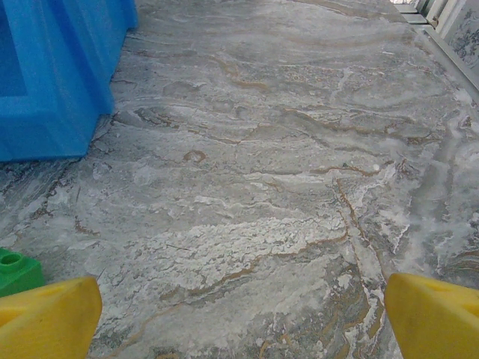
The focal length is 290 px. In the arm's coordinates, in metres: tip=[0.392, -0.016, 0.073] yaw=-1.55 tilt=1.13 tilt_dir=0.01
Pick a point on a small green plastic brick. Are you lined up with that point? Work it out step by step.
Small green plastic brick: at (20, 272)
Going straight down, the gripper lands at: (241, 331)
Offset right in the picture ≈ -0.100 m
Offset up in the picture ≈ 0.020 m
Picture right, in the arm's axes = (cos(yaw), sin(yaw)) = (cos(-1.55), sin(-1.55)) = (0.021, -1.000)
Picture up, in the arm's axes = (-sin(yaw), cos(yaw)) = (1.000, 0.021)
Move = offset right × picture right + offset up × picture up = -0.100 × (0.021, -1.000) + 0.020 × (1.000, 0.021) = (0.018, 0.100) m
Target = tip + move = (0.392, -0.016) + (0.018, 0.100) = (0.410, 0.084) m
Distance to move = √(0.018² + 0.100²) = 0.102 m
Lined up (within 0.02 m)? 0.102 ≥ 0.02, so no
